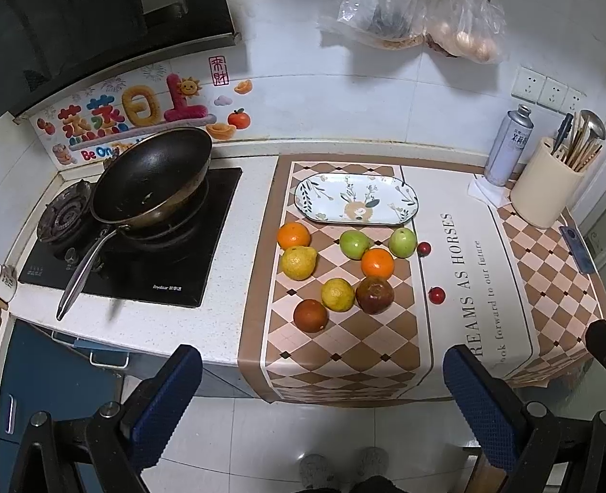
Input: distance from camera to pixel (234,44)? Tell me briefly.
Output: The distance between the lens and pixel (234,44) is 493 millimeters.
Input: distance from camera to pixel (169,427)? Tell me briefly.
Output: The distance between the lens and pixel (169,427) is 74 millimeters.
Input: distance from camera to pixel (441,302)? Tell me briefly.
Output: The distance between the lens and pixel (441,302) is 478 millimeters.
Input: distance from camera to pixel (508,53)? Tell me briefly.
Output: The distance between the lens and pixel (508,53) is 409 millimeters.
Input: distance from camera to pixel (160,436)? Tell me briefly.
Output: The distance between the lens and pixel (160,436) is 67 millimeters.
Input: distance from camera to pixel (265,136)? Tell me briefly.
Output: The distance between the lens and pixel (265,136) is 756 millimeters.
